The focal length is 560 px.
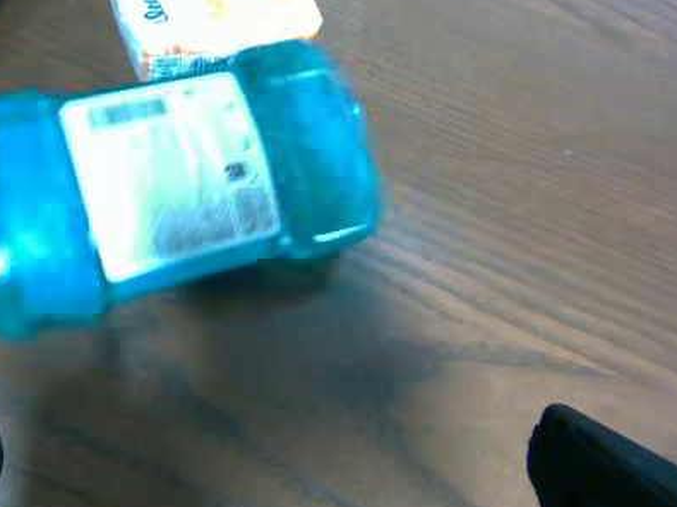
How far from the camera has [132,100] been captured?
162 mm

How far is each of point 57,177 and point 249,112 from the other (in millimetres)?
61

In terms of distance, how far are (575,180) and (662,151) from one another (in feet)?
0.186

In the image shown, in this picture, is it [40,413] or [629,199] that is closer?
[40,413]

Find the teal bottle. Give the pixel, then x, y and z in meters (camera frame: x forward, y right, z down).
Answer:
(139, 187), at (0.154, -0.057, -0.019)

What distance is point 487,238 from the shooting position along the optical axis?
0.771 ft

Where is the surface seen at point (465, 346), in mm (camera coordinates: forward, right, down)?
(214, 46, 34)

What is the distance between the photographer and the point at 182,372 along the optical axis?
0.582ft

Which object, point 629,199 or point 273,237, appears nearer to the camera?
point 273,237

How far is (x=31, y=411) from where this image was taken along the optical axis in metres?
0.158

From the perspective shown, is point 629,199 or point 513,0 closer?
point 629,199

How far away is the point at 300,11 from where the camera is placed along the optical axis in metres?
0.212

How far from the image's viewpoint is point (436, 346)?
21.1 centimetres

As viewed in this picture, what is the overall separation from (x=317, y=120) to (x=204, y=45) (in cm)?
5.6

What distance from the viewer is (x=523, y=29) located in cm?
28.7

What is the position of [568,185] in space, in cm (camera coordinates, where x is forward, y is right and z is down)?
(25.9, 9.9, -3.0)

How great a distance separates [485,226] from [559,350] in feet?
0.179

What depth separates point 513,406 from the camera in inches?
8.34
